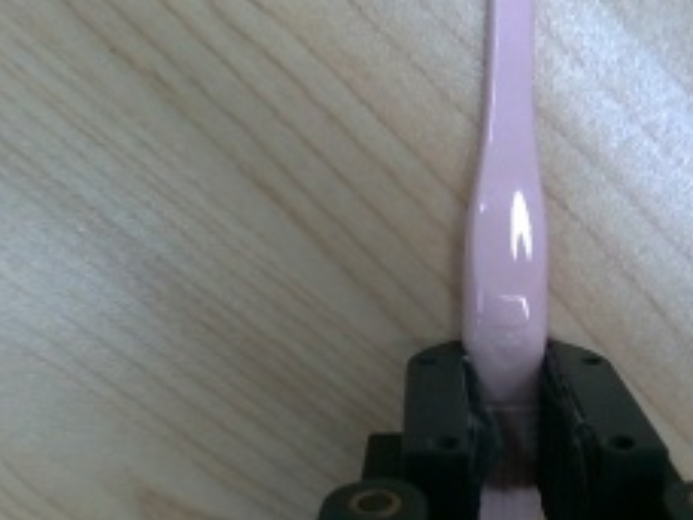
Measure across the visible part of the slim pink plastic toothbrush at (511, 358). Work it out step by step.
Physical span ≈ 1.0 cm
Edge pixels: (468, 358), (544, 359)
Span in the image = √((544 − 468)² + (359 − 358)²) = 76 px
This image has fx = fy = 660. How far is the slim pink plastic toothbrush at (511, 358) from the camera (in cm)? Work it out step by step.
Depth = focal length × physical span ÷ span in the image = 660 × 1.0 ÷ 76 = 8.7 cm
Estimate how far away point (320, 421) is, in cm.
11.3
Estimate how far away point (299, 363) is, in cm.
11.0
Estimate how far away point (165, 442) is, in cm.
11.5
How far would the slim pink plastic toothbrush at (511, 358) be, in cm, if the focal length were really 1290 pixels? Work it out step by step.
Depth = focal length × physical span ÷ span in the image = 1290 × 1.0 ÷ 76 = 17.0 cm
